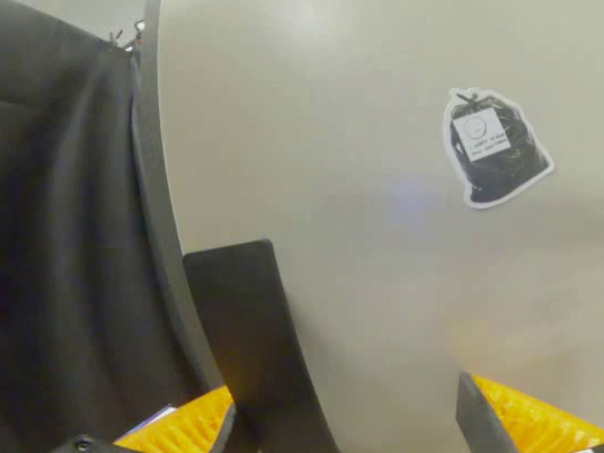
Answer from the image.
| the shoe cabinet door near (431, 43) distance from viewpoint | 0.137 meters |
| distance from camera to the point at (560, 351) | 0.131 meters |
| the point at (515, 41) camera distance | 0.127 meters |
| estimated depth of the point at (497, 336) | 0.138 meters |
